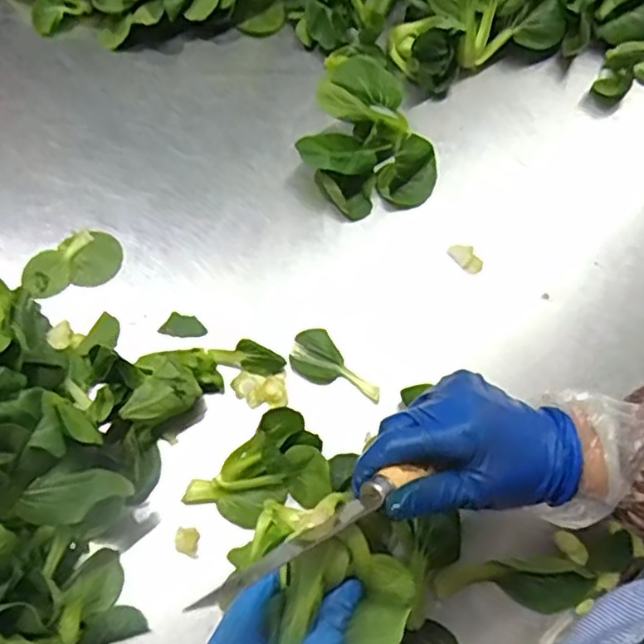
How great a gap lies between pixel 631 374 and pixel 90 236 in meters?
0.445

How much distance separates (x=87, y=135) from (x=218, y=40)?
6.30 inches

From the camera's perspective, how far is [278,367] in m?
0.492

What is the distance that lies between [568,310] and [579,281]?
2.8 centimetres

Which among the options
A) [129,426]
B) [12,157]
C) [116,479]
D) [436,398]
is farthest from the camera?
[12,157]

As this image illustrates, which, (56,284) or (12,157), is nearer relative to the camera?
(56,284)

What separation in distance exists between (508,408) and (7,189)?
45.7 centimetres

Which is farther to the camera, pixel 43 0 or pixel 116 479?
pixel 43 0

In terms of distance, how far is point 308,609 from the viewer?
307mm

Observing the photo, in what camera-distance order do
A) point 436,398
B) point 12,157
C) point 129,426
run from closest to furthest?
point 436,398, point 129,426, point 12,157

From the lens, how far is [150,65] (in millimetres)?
618

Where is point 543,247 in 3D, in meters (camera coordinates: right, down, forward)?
(0.185, -0.062, 0.544)

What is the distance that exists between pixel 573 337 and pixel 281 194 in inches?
10.50

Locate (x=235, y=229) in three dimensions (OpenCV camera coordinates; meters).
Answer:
(-0.073, -0.078, 0.549)

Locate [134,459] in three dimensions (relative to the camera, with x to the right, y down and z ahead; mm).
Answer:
(-131, 96, 455)

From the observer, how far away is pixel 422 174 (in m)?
0.561

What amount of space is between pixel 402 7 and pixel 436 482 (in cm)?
46.7

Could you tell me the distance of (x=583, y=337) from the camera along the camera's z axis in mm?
515

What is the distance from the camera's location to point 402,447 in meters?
0.344

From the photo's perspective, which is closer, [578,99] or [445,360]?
[445,360]

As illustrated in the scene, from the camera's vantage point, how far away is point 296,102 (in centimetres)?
60.0

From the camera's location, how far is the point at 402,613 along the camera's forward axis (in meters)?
0.337

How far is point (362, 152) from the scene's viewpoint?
0.548m
